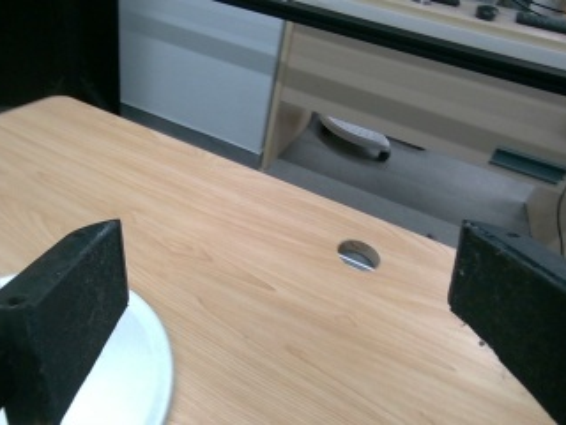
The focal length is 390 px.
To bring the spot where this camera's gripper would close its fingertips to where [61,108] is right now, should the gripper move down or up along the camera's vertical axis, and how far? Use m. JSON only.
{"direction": "up", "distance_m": 0.173}

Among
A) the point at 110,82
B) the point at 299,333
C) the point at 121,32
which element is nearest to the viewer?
the point at 299,333

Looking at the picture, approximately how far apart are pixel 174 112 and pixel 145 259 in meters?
1.569

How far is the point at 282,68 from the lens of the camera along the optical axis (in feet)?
4.993

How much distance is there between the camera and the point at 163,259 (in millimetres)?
388

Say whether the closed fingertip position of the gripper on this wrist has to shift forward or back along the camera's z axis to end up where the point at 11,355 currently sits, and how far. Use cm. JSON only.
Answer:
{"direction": "back", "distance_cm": 5.5}

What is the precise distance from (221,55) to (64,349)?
1.662 meters

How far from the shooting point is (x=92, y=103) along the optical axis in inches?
60.71

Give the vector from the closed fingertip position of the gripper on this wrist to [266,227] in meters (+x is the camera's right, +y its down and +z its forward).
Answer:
(-0.022, 0.012, 0.349)

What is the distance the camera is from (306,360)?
1.085ft

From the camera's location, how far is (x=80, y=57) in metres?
1.445

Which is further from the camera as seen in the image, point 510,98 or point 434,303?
point 510,98

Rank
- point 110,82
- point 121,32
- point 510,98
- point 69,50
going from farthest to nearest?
1. point 121,32
2. point 110,82
3. point 69,50
4. point 510,98

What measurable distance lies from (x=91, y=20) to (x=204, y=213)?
1358 mm

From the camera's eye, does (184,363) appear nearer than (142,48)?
Yes

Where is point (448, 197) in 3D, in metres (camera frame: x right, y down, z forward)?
(0.823, -0.075, 1.983)

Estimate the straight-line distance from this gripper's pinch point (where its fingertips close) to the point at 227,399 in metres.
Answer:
0.227

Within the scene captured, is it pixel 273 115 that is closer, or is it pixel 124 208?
pixel 124 208

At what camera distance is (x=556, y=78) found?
0.953 m

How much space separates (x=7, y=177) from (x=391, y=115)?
4.304 ft

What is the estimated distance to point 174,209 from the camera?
45.3cm

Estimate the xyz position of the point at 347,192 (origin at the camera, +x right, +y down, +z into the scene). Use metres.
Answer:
(0.301, -0.096, 1.844)

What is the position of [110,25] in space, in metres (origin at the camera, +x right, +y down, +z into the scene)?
(-0.660, -0.715, 1.420)

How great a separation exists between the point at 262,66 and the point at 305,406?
143.7 centimetres

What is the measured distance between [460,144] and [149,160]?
4.074 feet

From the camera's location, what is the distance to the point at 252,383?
0.304m

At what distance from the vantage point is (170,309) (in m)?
0.342
